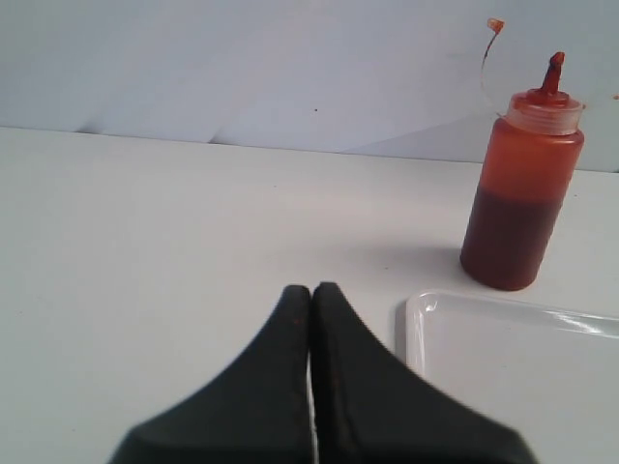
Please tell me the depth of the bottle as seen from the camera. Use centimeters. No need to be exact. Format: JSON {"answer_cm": 39}
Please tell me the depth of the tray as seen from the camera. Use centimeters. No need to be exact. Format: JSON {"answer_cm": 41}
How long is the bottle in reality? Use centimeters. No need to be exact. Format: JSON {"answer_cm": 19}
